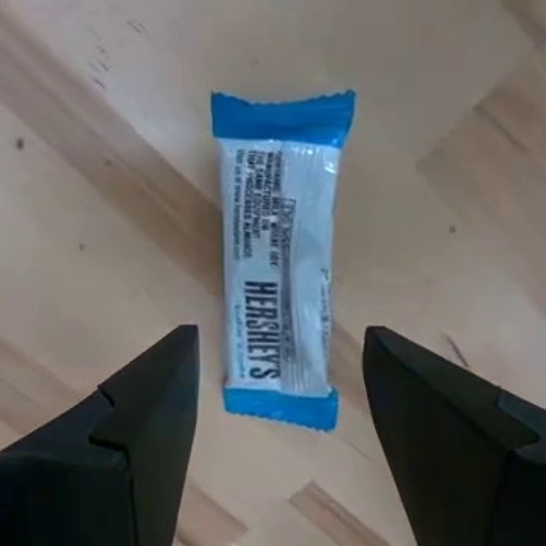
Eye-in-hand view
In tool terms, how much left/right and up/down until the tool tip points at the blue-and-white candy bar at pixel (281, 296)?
Left: 0.2 cm, up: 0.4 cm.
